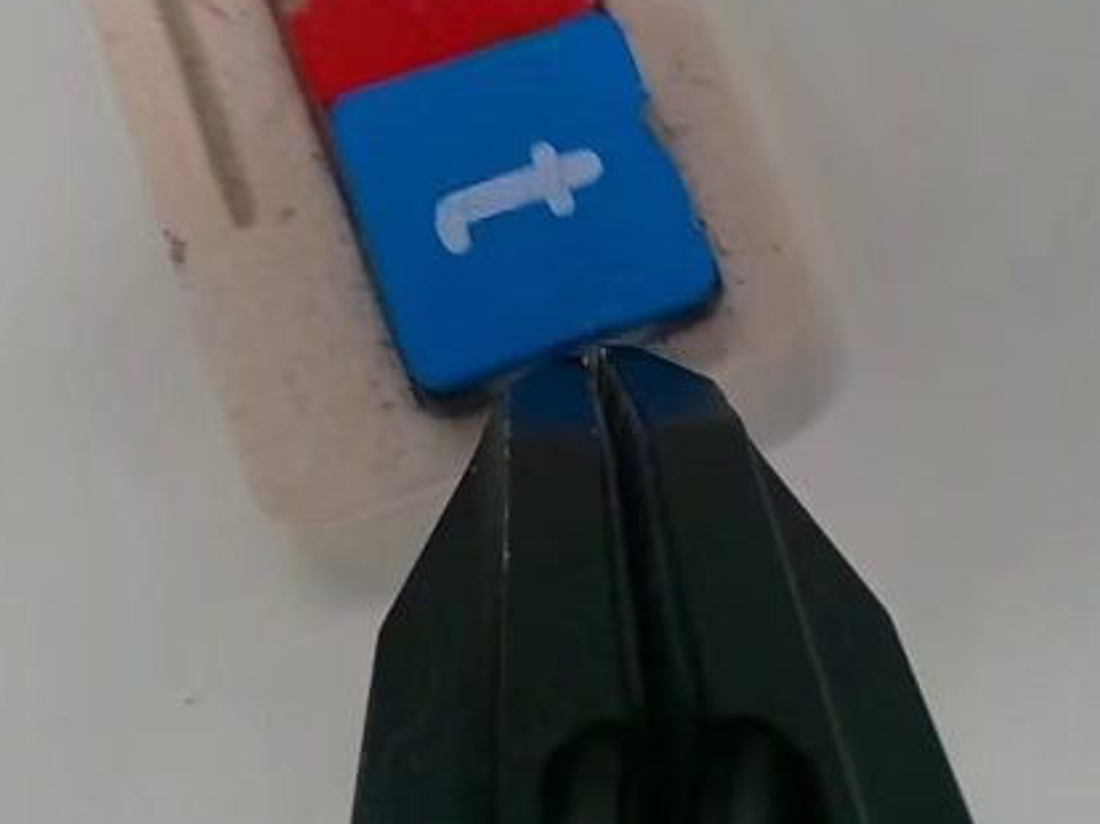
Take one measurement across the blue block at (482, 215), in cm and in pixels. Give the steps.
Physical size ≈ 2.9 cm
Edge pixels: (371, 255), (665, 152)
Apparent size = √((665 − 371)² + (255 − 152)²) = 312 px
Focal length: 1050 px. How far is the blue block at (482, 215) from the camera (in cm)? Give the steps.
Depth = focal length × physical size ÷ apparent size = 1050 × 2.9 ÷ 312 = 9.8 cm
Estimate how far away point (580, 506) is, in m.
0.07
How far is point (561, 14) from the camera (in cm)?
10.3
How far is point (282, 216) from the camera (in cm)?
10.2
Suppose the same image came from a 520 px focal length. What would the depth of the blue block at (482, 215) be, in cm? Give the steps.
Depth = focal length × physical size ÷ apparent size = 520 × 2.9 ÷ 312 = 4.8 cm
